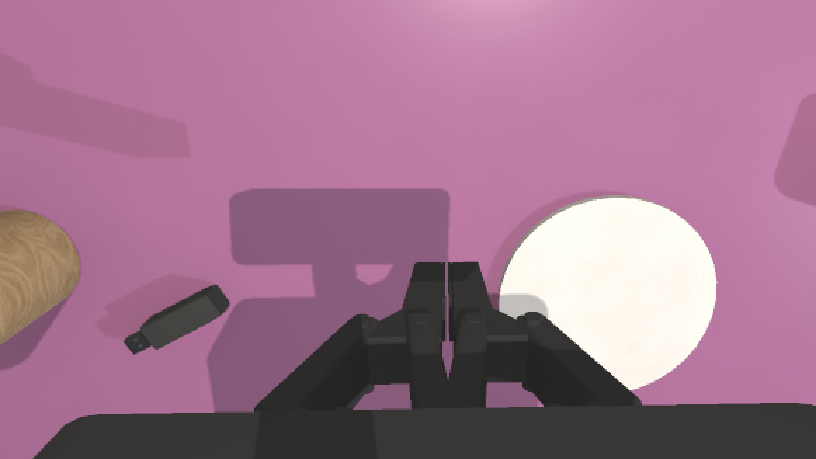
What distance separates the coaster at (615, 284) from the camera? That's 245 mm.
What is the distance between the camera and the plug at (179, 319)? 235 mm, roughly.
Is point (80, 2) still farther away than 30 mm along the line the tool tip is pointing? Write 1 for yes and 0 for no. 1
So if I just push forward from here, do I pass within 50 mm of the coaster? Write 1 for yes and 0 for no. 0
